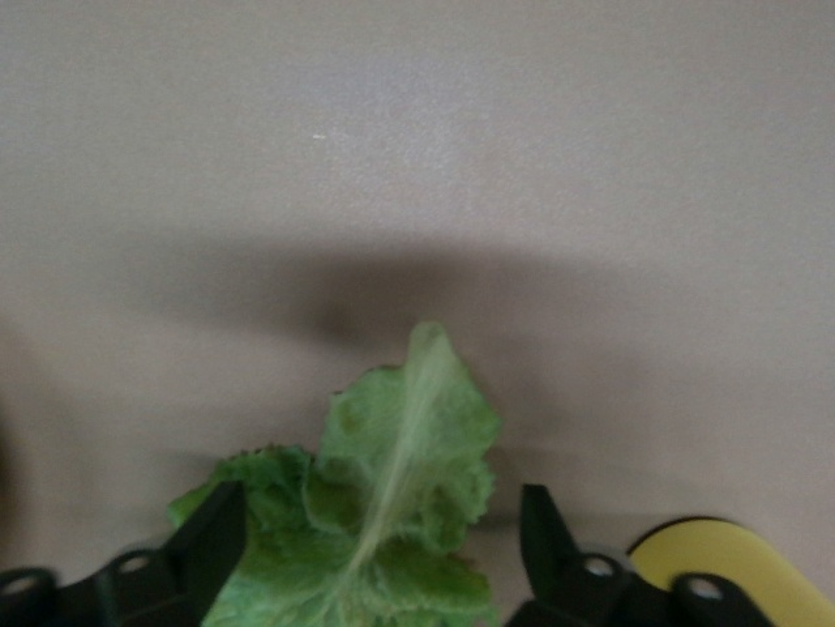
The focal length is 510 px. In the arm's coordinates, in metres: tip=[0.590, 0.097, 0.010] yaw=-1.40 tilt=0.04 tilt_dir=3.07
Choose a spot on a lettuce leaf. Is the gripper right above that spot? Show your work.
Lettuce leaf: at (358, 525)
Where the gripper would land: (387, 499)
Offset right in the picture ~ -0.010 m
Offset up in the picture ~ -0.008 m
Picture right, in the arm's axes = (cos(yaw), sin(yaw)) = (cos(-1.40), sin(-1.40)) = (0.170, -0.985)
Picture up, in the arm's axes = (-sin(yaw), cos(yaw)) = (0.985, 0.170)
Move = offset right * picture right + offset up * picture up = -0.010 * (0.170, -0.985) + (-0.008) * (0.985, 0.170) = (-0.010, 0.008) m
Goal = tip + move = (0.590, 0.097) + (-0.010, 0.008) = (0.580, 0.105) m
Distance to move = sqrt((-0.010)**2 + 0.008**2) = 0.013 m
Lined up (within 0.02 m)? 0.013 < 0.02, so yes
